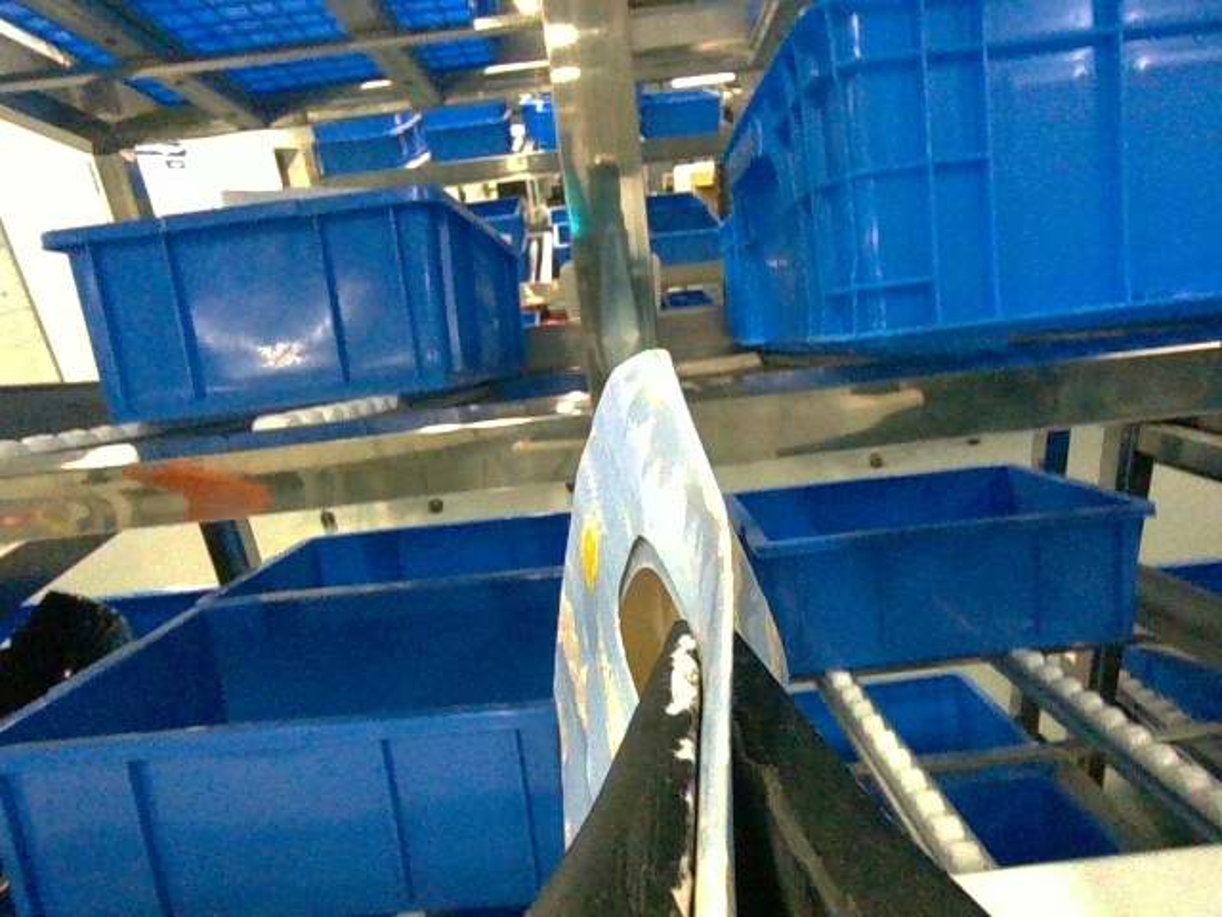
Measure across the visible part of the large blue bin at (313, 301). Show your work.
True size ≈ 47.7 cm
Edge pixels: (89, 328), (516, 277)
Size in the image = √((516 − 89)² + (328 − 277)²) = 430 px
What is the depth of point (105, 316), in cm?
68.1
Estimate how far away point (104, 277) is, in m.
0.673
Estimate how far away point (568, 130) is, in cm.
36.7
